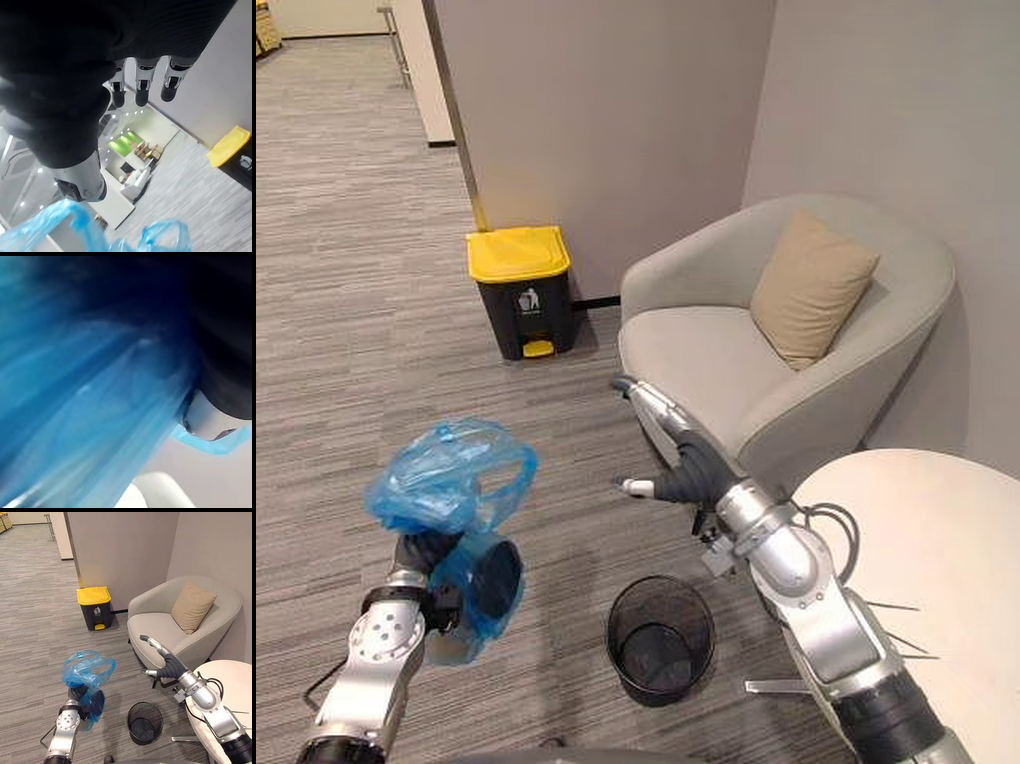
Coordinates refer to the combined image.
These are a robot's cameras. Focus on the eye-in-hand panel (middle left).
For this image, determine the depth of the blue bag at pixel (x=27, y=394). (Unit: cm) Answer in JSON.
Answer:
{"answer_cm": 7.7}
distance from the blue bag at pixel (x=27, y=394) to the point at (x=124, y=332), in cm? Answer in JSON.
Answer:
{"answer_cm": 3.2}
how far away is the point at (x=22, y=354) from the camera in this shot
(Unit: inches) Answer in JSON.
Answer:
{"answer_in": 3.0}
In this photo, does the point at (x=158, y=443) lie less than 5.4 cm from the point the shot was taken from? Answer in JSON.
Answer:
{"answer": false}
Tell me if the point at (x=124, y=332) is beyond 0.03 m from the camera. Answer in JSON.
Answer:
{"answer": true}
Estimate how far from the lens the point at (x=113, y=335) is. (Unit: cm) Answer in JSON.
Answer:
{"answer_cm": 7.5}
